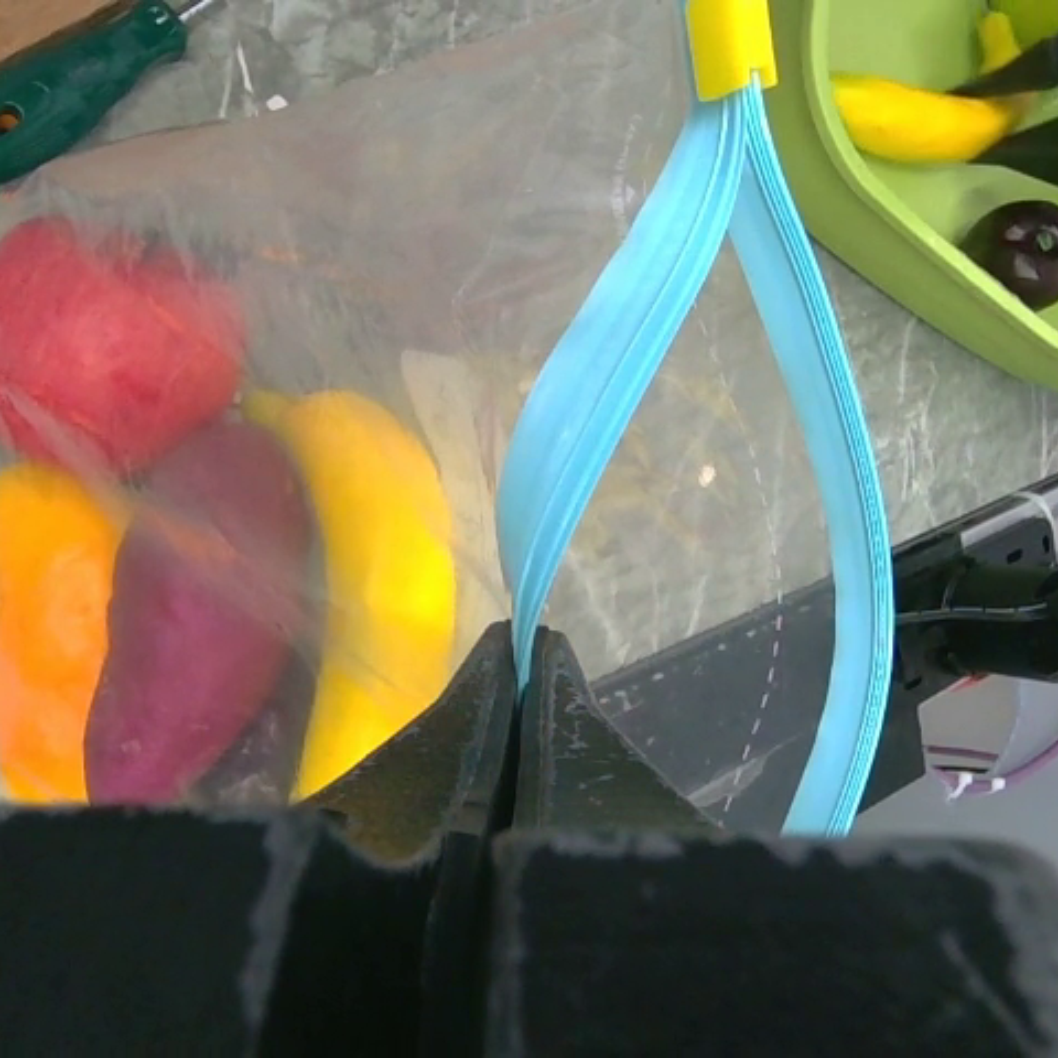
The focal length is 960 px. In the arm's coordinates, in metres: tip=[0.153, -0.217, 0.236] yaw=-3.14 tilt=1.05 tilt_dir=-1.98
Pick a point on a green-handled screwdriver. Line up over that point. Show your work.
Green-handled screwdriver: at (40, 104)
Spot straight below the gripper: (191, 598)
Offset right in the image ≈ -0.054 m
Offset up in the image ≈ 0.150 m
Image right, in the arm's axes = (cos(yaw), sin(yaw)) = (cos(-3.14), sin(-3.14)) = (-1.000, -0.002)
Image up, in the arm's axes = (-sin(yaw), cos(yaw)) = (0.002, -1.000)
Move = offset right · image right + offset up · image up = -0.054 · (-1.000, -0.002) + 0.150 · (0.002, -1.000) = (0.054, -0.150) m
Goal = tip + move = (0.153, -0.217) + (0.054, -0.150) = (0.207, -0.367) m
Distance to move = √(0.054² + (-0.150)²) = 0.159 m
Lined up already (within 0.02 m)? 0.159 ≥ 0.02, so no
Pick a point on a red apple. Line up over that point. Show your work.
Red apple: at (98, 320)
Spot straight below the gripper: (191, 598)
Offset right in the image ≈ -0.039 m
Offset up in the image ≈ 0.083 m
Image right, in the arm's axes = (cos(yaw), sin(yaw)) = (cos(-3.14), sin(-3.14)) = (-1.000, -0.002)
Image up, in the arm's axes = (-sin(yaw), cos(yaw)) = (0.002, -1.000)
Move = offset right · image right + offset up · image up = -0.039 · (-1.000, -0.002) + 0.083 · (0.002, -1.000) = (0.039, -0.083) m
Goal = tip + move = (0.153, -0.217) + (0.039, -0.083) = (0.192, -0.300) m
Distance to move = √(0.039² + (-0.083)²) = 0.092 m
Lined up already (within 0.02 m)? 0.092 ≥ 0.02, so no
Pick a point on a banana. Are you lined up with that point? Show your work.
Banana: at (909, 122)
Spot straight below the gripper: (191, 598)
Offset right in the image ≈ 0.326 m
Offset up in the image ≈ 0.240 m
Image right, in the arm's axes = (cos(yaw), sin(yaw)) = (cos(-3.14), sin(-3.14)) = (-1.000, -0.002)
Image up, in the arm's axes = (-sin(yaw), cos(yaw)) = (0.002, -1.000)
Move = offset right · image right + offset up · image up = 0.326 · (-1.000, -0.002) + 0.240 · (0.002, -1.000) = (-0.326, -0.241) m
Goal = tip + move = (0.153, -0.217) + (-0.326, -0.241) = (-0.173, -0.458) m
Distance to move = √((-0.326)² + (-0.241)²) = 0.405 m
Lined up (within 0.02 m)? 0.405 ≥ 0.02, so no
